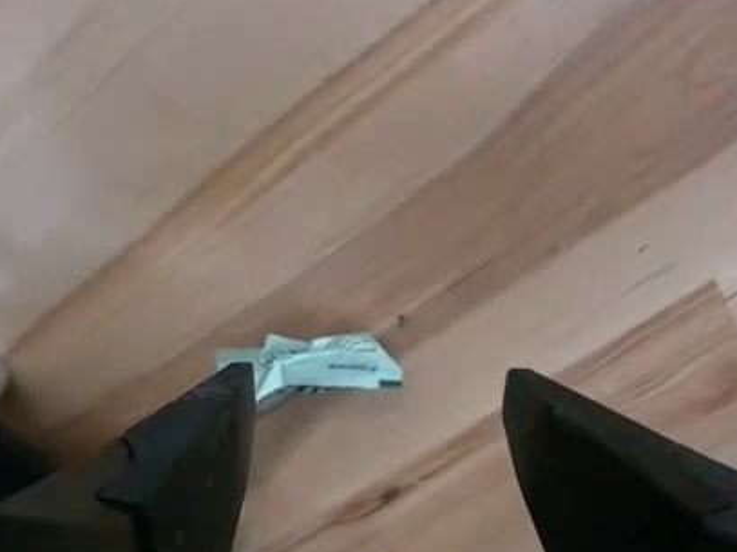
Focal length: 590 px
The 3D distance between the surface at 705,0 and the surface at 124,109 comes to 12.5 cm.
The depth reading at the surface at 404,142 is 13.2 cm.
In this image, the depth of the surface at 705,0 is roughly 12.9 cm.
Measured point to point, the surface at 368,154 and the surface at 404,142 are 0.8 cm apart.
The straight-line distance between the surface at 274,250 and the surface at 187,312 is 2.7 cm.
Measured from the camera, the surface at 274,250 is 13.8 cm away.
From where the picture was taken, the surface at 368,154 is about 13.2 cm away.
